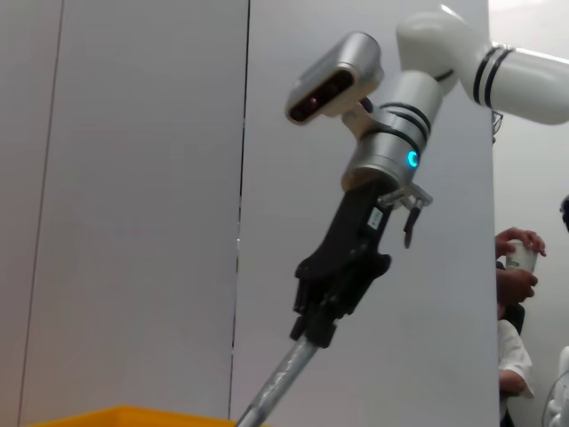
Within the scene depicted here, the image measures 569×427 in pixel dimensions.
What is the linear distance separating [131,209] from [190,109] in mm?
213

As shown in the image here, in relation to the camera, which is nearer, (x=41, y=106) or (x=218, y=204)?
(x=41, y=106)

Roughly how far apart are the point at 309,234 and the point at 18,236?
467 millimetres

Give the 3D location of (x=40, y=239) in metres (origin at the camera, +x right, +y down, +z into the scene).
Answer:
(-0.240, 0.024, 0.551)

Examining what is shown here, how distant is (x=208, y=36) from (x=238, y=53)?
0.339 ft

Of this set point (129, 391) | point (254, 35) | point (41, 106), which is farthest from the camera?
point (254, 35)

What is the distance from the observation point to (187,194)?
0.795m

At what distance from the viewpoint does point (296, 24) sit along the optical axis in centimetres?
98.1

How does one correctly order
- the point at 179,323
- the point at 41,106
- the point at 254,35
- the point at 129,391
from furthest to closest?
the point at 254,35, the point at 179,323, the point at 129,391, the point at 41,106

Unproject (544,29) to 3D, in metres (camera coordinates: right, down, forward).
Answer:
(1.289, -0.901, 2.649)

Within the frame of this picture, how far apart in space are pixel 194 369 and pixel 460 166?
0.499m

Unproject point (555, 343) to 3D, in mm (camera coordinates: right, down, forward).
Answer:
(1177, 546, 2328)

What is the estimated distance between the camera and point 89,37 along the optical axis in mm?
633

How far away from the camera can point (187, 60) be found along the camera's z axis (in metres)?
0.818

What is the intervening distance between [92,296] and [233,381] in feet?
1.123

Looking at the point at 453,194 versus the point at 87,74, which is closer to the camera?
the point at 87,74

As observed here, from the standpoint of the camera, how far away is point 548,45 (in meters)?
2.622

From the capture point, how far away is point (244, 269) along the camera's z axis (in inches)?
35.72

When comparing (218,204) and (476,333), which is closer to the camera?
(476,333)

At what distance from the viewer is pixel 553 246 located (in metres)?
2.407

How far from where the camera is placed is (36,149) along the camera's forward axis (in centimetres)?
55.2

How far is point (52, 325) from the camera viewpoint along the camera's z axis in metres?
0.559

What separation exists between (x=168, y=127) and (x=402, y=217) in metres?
0.377
